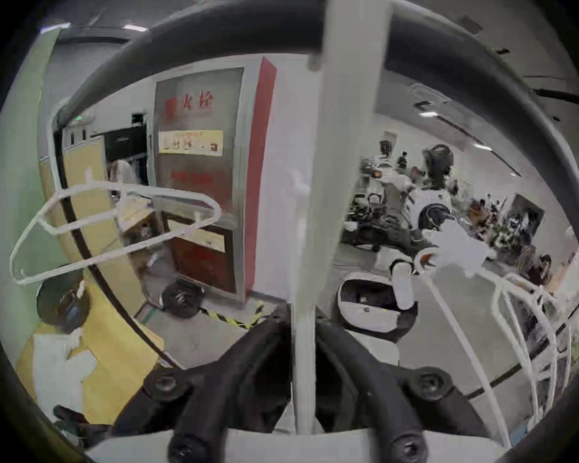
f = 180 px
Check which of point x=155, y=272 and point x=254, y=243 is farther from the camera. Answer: Point x=155, y=272
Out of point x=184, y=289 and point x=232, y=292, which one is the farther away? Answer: Point x=184, y=289
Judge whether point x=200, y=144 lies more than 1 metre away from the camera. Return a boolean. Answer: False
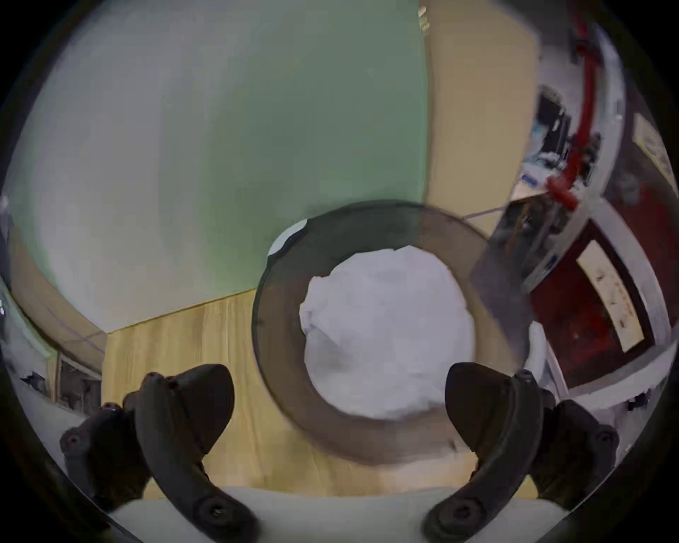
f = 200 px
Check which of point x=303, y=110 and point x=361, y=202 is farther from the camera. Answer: Point x=361, y=202
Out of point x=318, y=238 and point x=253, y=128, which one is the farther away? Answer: Point x=318, y=238
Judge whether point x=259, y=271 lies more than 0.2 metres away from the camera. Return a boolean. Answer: True
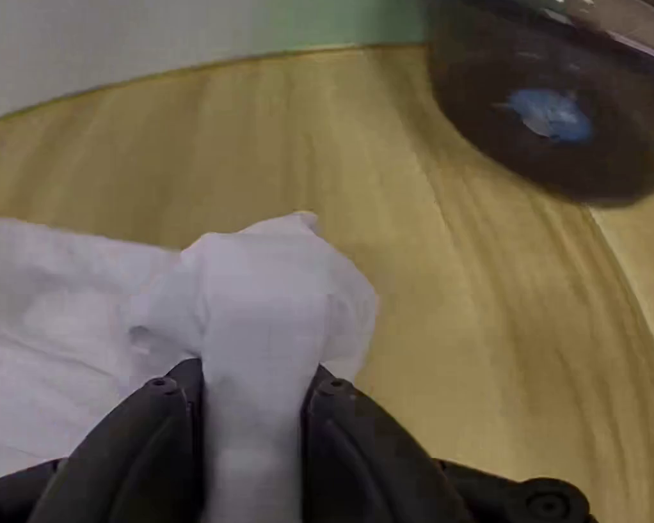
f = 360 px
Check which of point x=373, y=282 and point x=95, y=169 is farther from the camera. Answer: Point x=95, y=169
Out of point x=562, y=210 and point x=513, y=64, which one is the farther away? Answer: Point x=562, y=210
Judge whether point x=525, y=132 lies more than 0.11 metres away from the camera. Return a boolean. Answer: True
